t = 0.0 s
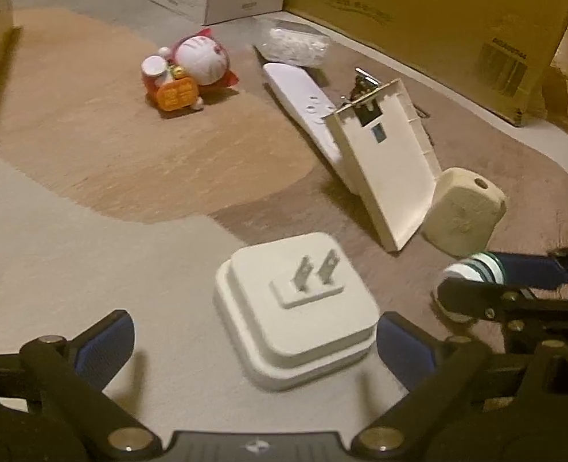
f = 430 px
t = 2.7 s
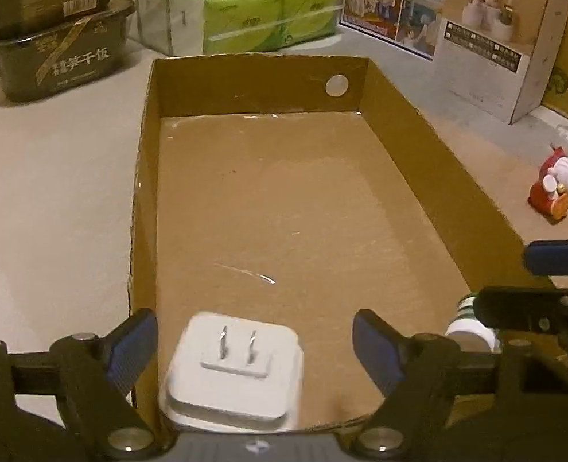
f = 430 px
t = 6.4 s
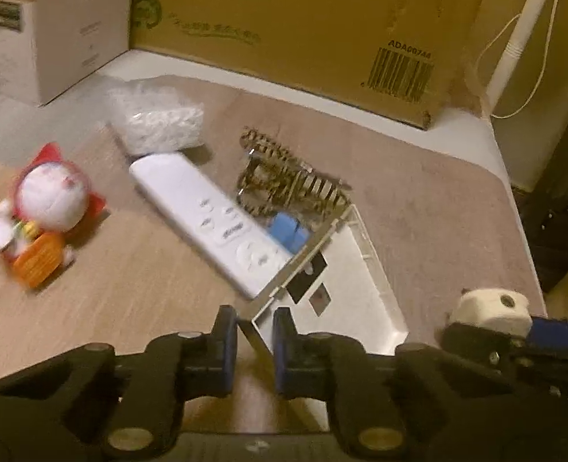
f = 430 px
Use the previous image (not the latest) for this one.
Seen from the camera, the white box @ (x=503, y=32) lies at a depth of 414 mm.
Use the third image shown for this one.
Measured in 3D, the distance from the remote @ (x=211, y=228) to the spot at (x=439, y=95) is 268 mm.
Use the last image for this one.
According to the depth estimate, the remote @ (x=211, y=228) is 237 mm from the camera.
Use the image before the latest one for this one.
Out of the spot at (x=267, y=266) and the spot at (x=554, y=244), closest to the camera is the spot at (x=554, y=244).
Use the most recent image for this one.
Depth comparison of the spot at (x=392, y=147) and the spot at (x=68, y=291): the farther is the spot at (x=392, y=147).
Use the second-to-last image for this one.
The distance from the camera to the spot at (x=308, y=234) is 301 mm.
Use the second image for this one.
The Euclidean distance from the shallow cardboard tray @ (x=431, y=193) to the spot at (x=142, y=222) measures 212 mm.
